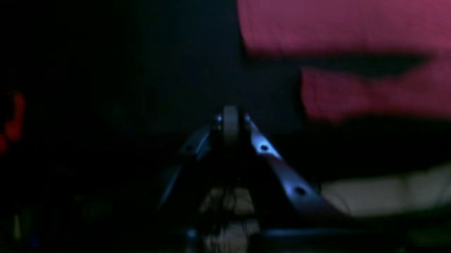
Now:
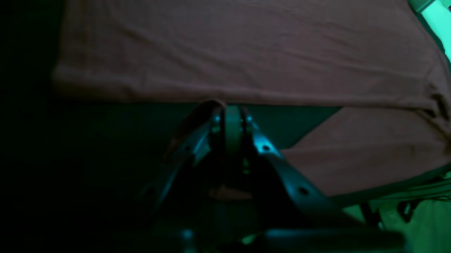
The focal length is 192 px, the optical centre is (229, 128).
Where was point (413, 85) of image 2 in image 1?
out of view
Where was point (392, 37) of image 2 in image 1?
out of view
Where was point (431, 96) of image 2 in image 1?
out of view
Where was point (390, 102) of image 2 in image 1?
out of view
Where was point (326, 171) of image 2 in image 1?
[424, 101]
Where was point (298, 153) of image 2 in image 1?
[396, 88]
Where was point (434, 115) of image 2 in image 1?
out of view
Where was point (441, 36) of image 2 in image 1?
out of view
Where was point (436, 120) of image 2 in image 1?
out of view
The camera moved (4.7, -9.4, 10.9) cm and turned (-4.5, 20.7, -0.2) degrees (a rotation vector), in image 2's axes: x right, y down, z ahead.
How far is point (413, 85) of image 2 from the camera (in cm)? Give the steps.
Same point in image 1: out of view, so can't triangulate
Estimated depth ≈ 31.3 cm
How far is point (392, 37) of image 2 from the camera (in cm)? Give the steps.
Same point in image 1: out of view, so can't triangulate
Estimated depth ≈ 36.4 cm
